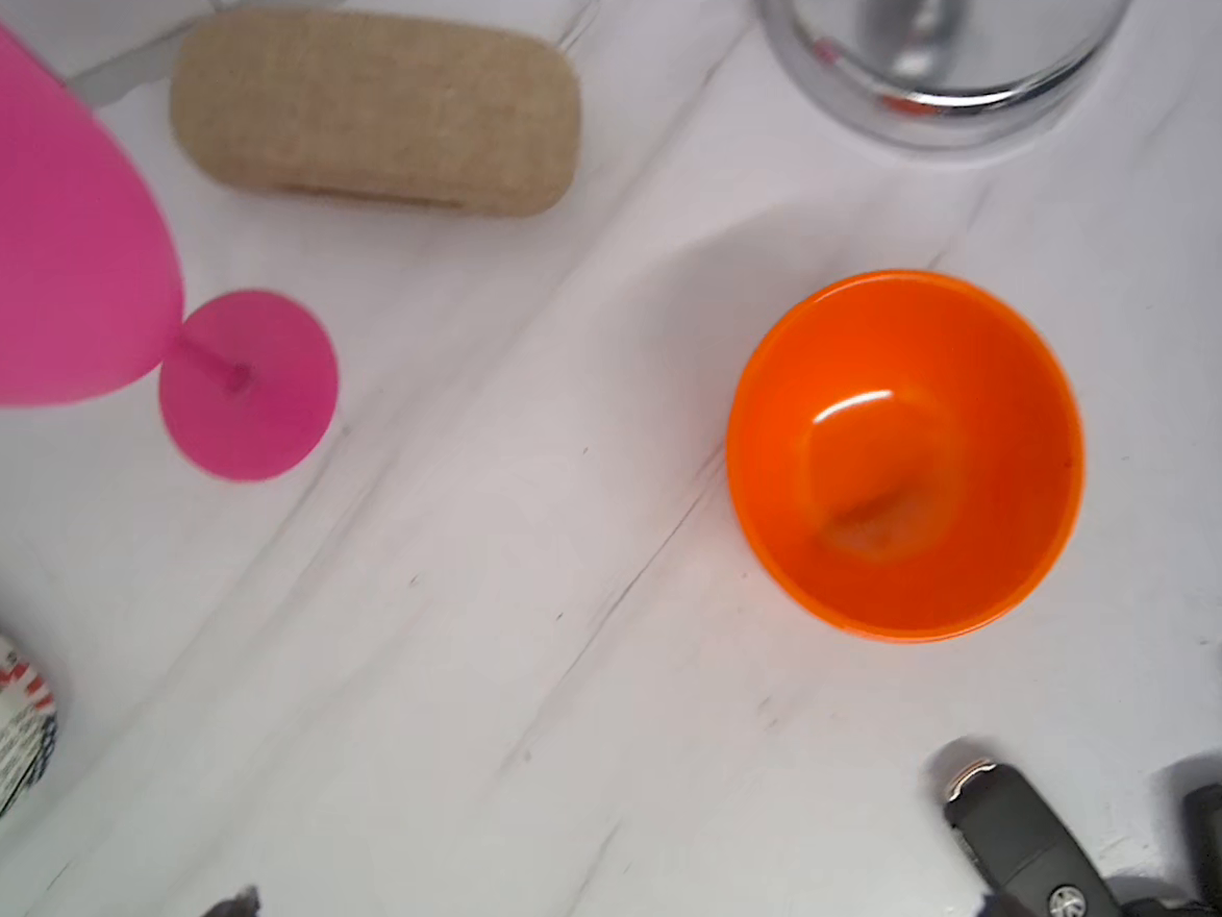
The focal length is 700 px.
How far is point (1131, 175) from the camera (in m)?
0.278
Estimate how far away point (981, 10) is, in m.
0.264
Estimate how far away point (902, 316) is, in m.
0.235
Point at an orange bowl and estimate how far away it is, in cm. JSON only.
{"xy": [904, 454], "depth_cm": 26.2}
